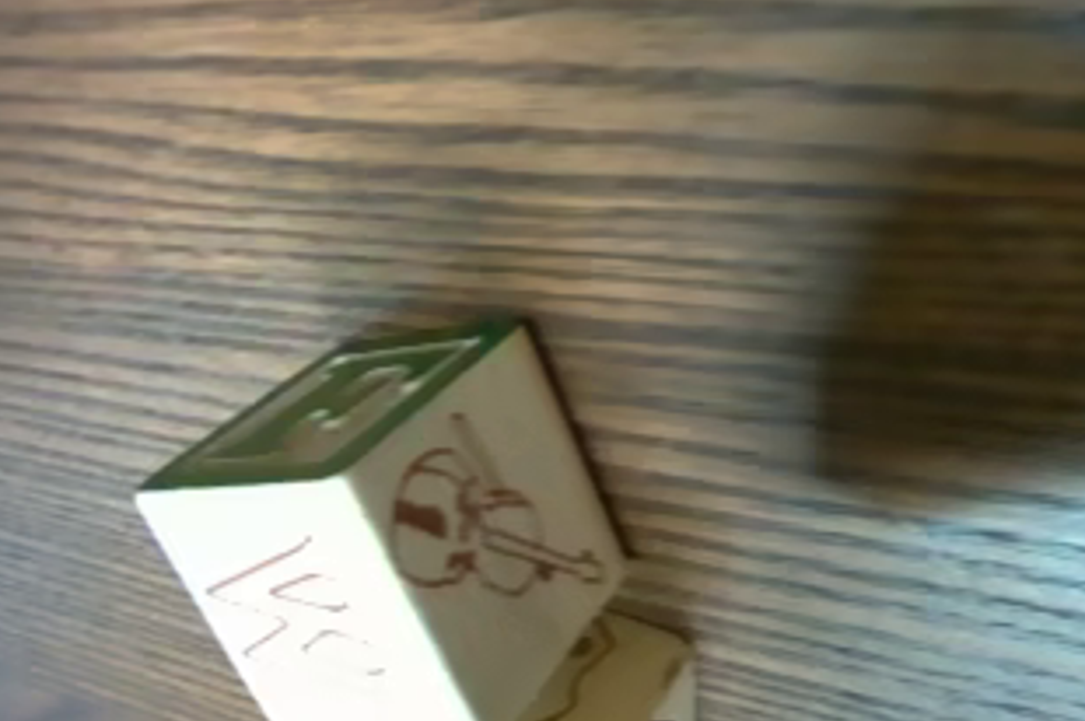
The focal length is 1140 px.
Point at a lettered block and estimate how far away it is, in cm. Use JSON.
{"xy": [379, 523], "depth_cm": 9.4}
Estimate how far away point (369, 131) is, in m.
0.11
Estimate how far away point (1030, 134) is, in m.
0.08
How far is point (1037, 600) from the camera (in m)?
0.10
